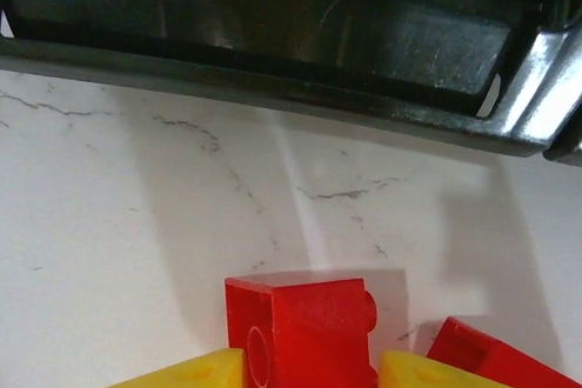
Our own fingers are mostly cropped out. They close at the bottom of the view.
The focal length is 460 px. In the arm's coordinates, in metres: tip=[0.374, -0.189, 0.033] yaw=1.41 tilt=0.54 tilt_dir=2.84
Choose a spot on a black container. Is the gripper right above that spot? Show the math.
Black container: pixel (288, 33)
Where the gripper would land: (313, 374)
Gap right in the picture ≈ -0.006 m
Gap up in the picture ≈ 0.064 m
Picture right, in the arm's axes = (cos(yaw), sin(yaw)) = (cos(1.41), sin(1.41)) = (0.160, 0.987)
Picture up, in the arm's axes = (-sin(yaw), cos(yaw)) = (-0.987, 0.160)
Move = gap right × picture right + gap up × picture up = -0.006 × (0.160, 0.987) + 0.064 × (-0.987, 0.160) = (-0.064, 0.004) m
Goal = tip + move = (0.374, -0.189) + (-0.064, 0.004) = (0.310, -0.185) m
Distance to move = √((-0.064)² + 0.004²) = 0.064 m
Lined up (within 0.02 m)? 0.064 ≥ 0.02, so no
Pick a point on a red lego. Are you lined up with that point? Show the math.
Red lego: pixel (305, 339)
Where the gripper would land: (313, 374)
Gap right in the picture ≈ -0.003 m
Gap up in the picture ≈ 0.010 m
Picture right, in the arm's axes = (cos(yaw), sin(yaw)) = (cos(1.41), sin(1.41)) = (0.160, 0.987)
Picture up, in the arm's axes = (-sin(yaw), cos(yaw)) = (-0.987, 0.160)
Move = gap right × picture right + gap up × picture up = -0.003 × (0.160, 0.987) + 0.010 × (-0.987, 0.160) = (-0.010, -0.001) m
Goal = tip + move = (0.374, -0.189) + (-0.010, -0.001) = (0.364, -0.190) m
Distance to move = √((-0.010)² + (-0.001)²) = 0.010 m
Lined up (within 0.02 m)? 0.010 < 0.02, so yes
